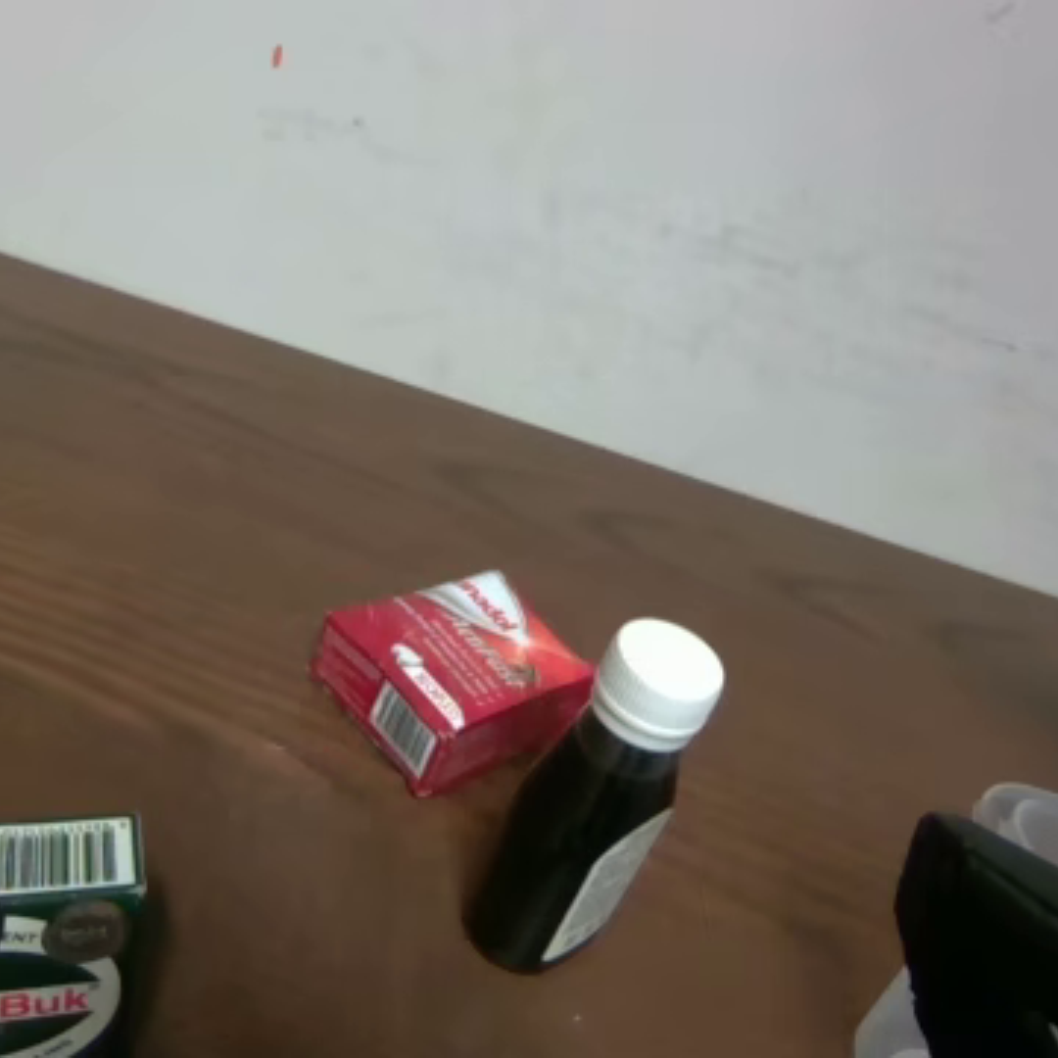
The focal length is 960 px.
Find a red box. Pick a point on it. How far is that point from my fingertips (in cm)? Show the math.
Where the fingertips would meet: at (414, 870), depth ≈ 9.5 cm
Red box: at (448, 671), depth ≈ 33.5 cm
Forward = object depth − fingertip depth = 33.5 − 9.5 = 24.0 cm
Right of the fingertips ≈ 0.9 cm
Down from the fingertips ≈ 1.5 cm
Total distance = √(forward² + right² + down²) = √(24.0² + 0.9² + 1.5²) = 24.1 cm
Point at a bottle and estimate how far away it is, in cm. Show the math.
Position in the image: (589, 809)
Edges: (537, 764), (656, 835)
Span in pixels = √((656 − 537)² + (835 − 764)²) = 139 px
Actual span ≈ 3.8 cm
Distance = focal length × actual span ÷ span in pixels = 960 × 3.8 ÷ 139 = 26.2 cm
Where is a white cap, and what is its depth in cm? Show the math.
Position in the image: (662, 674)
Edges: (628, 742), (685, 629)
Span in pixels = √((685 − 628)² + (742 − 629)²) = 127 px
Actual span ≈ 3.3 cm
Distance = focal length × actual span ÷ span in pixels = 960 × 3.3 ÷ 127 = 24.9 cm
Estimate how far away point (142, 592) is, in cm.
38.9
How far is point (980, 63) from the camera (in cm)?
49.5
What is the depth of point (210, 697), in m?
0.348
